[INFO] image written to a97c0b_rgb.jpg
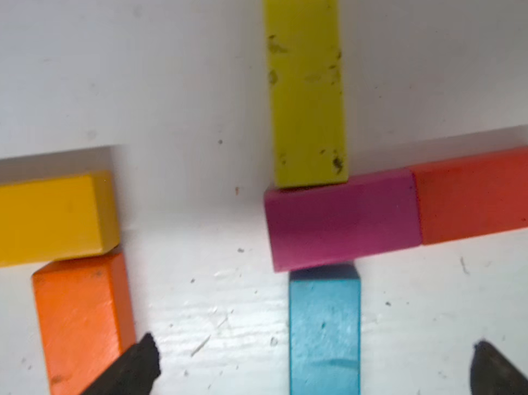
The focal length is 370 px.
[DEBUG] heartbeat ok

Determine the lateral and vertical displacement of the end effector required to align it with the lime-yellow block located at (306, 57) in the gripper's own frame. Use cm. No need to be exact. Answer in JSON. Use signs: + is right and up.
{"right_cm": 0, "up_cm": 6}
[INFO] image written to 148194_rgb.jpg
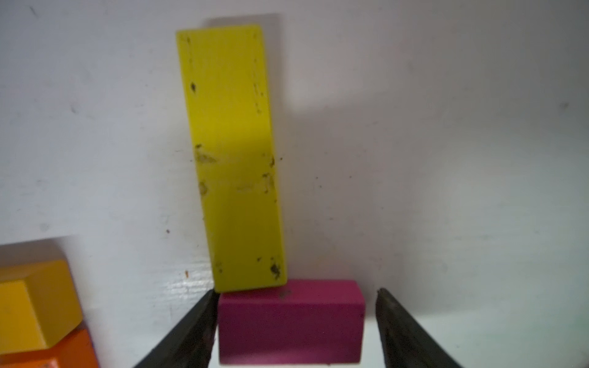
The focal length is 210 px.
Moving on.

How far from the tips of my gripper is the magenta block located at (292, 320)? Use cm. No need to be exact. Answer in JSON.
{"answer_cm": 2}
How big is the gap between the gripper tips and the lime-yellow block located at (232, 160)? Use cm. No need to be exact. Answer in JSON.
{"answer_cm": 7}
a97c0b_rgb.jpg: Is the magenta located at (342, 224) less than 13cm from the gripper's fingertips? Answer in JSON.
{"answer": true}
